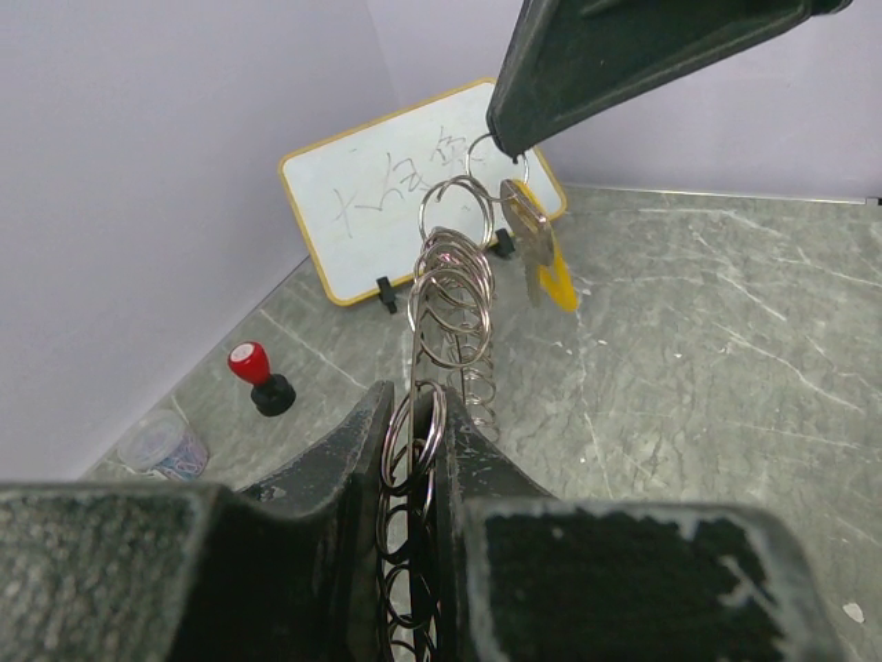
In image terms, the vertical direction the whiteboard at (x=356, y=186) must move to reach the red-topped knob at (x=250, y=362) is down.
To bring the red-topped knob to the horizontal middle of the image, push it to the right.
